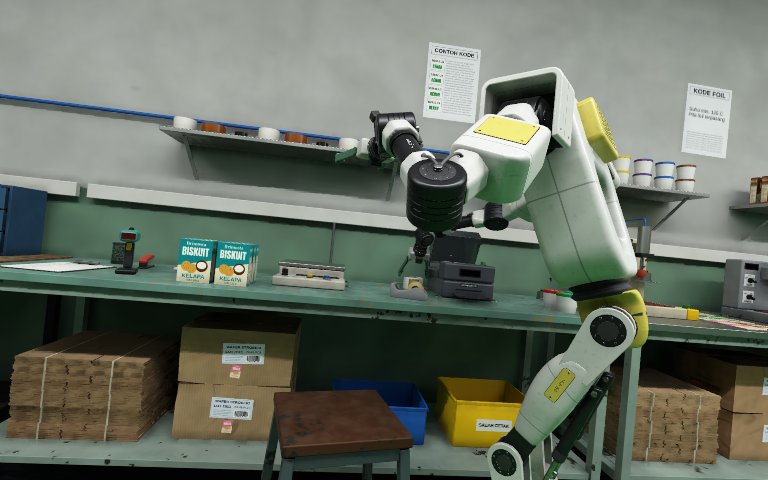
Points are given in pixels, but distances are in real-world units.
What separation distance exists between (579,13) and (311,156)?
5.840 feet

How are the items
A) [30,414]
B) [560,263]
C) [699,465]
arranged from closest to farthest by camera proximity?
[560,263]
[30,414]
[699,465]

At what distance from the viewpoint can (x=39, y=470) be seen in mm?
1622

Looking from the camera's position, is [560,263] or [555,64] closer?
[560,263]

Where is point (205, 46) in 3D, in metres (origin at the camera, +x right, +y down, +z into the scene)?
(-0.933, -1.012, 2.067)

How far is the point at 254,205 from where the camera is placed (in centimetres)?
204.9

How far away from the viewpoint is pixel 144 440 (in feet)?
4.96

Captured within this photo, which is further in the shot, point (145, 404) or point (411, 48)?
point (411, 48)

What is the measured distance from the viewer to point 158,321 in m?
2.03

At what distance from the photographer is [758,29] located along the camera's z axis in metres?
2.45

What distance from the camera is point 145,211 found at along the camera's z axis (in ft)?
6.66

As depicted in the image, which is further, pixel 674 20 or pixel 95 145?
pixel 674 20

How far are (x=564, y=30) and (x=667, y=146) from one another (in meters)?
0.93

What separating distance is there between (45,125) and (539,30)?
8.809 ft

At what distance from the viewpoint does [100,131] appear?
2.01 metres

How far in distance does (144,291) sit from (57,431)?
0.65 meters

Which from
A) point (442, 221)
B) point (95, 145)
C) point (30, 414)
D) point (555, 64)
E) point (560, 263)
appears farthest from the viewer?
point (555, 64)

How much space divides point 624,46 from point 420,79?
4.126 feet

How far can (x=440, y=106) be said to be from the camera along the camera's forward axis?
7.249 ft

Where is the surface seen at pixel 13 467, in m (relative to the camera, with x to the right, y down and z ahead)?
(-1.523, 0.935, 1.625)

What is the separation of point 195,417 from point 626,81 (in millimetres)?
2840

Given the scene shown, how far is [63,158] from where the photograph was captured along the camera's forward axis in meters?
1.99

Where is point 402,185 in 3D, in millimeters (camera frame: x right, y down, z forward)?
(102, -301, 2187)
